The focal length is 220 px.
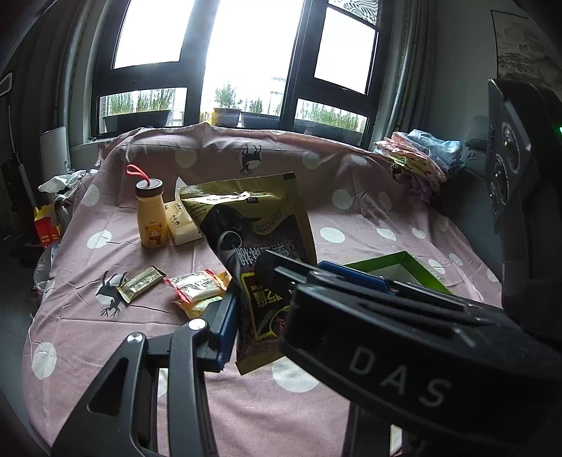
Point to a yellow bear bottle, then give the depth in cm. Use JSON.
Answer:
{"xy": [151, 218], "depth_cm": 37.6}

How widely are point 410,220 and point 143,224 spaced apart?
86.3 centimetres

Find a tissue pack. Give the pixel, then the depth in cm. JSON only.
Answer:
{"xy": [181, 225], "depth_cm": 41.4}

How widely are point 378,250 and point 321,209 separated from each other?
22.7cm

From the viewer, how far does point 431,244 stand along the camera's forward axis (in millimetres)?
610

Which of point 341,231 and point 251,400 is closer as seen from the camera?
point 251,400

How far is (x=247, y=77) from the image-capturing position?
106.4cm

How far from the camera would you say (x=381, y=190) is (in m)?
0.737

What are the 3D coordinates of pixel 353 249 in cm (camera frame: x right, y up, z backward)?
(17.7, -4.9, -51.4)

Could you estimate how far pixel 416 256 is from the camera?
0.537 meters

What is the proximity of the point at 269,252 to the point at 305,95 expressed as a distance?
1347 mm

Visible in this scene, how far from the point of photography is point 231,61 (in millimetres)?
963

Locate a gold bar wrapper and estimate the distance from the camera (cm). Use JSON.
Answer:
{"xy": [141, 283], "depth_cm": 30.6}

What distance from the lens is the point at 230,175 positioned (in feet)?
2.004

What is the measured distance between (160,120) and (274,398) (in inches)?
54.16

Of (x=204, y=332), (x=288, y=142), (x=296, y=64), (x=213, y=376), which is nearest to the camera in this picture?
(x=204, y=332)

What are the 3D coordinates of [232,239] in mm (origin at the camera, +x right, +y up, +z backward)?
(-27, -6, -116)

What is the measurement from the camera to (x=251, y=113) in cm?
121.8

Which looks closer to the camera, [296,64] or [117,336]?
[117,336]

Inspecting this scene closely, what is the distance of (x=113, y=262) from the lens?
12.97 inches
